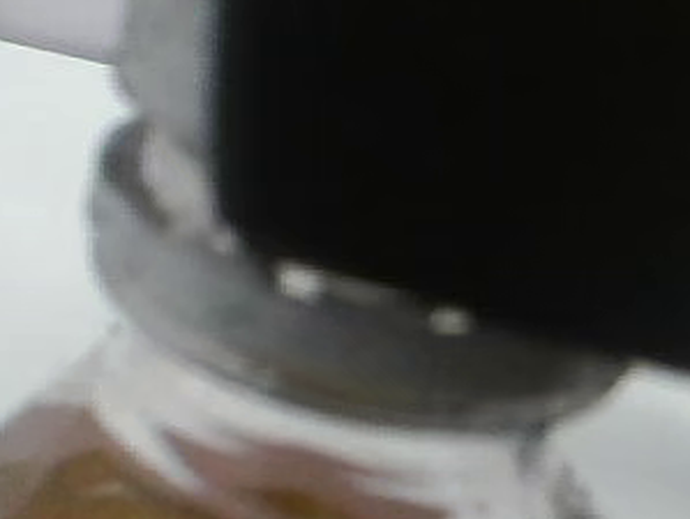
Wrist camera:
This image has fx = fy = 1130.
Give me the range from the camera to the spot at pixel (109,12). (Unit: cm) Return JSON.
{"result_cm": 60.4}
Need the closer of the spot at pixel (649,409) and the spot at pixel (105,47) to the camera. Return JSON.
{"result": "spot at pixel (649,409)"}
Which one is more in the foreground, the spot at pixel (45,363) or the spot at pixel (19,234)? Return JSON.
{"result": "spot at pixel (45,363)"}
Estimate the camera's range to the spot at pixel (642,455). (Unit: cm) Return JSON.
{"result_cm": 34.5}
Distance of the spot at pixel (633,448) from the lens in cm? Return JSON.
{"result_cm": 34.7}
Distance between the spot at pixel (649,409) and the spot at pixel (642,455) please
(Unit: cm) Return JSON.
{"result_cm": 2.7}
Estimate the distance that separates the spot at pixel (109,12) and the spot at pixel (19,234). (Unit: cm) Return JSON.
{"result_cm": 23.3}
